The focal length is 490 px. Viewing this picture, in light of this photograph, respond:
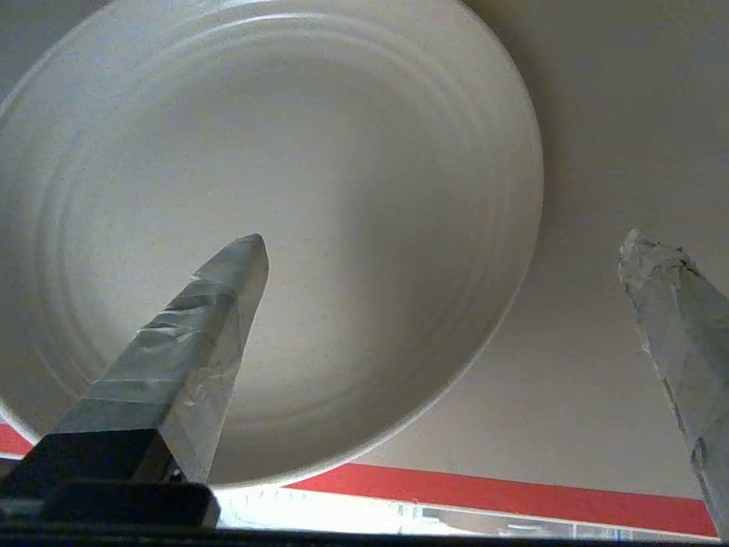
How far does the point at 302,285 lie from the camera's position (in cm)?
18.0

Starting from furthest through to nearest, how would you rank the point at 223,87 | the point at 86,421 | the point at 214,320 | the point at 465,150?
the point at 223,87 > the point at 465,150 > the point at 214,320 > the point at 86,421

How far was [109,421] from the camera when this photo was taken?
0.076m

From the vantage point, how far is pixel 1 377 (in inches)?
6.37

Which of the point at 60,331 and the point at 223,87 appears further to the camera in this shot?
the point at 223,87

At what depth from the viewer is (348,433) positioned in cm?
14.5

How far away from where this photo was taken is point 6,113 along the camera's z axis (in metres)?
0.197

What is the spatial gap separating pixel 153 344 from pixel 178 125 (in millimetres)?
145

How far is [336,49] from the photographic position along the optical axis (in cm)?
20.9

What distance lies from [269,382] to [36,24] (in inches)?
8.66

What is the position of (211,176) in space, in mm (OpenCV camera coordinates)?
(-60, -38, 202)

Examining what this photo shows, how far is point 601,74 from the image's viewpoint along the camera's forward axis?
0.188 metres

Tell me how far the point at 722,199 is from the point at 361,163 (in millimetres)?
132

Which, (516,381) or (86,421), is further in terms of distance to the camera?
(516,381)

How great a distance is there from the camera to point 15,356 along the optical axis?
16.9 cm

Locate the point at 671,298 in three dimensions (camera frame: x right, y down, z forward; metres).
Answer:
(0.061, 0.005, 0.092)

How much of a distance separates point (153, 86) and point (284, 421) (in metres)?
0.152
